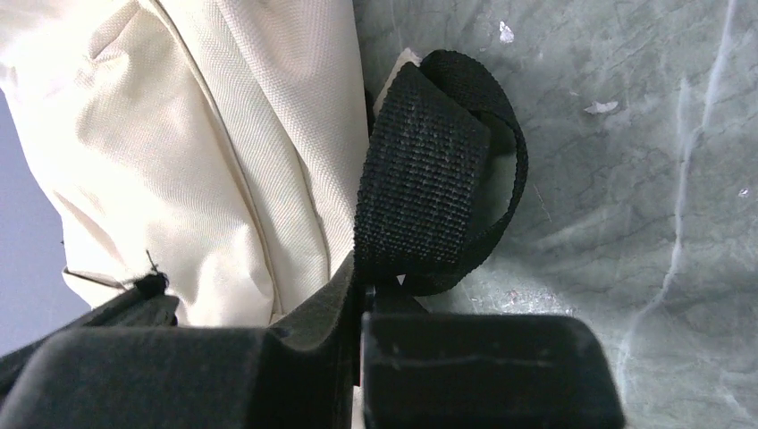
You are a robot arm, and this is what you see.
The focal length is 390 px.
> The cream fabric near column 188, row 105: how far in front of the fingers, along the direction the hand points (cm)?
4.3 cm.
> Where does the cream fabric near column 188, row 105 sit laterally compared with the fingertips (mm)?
Left by 69 mm.
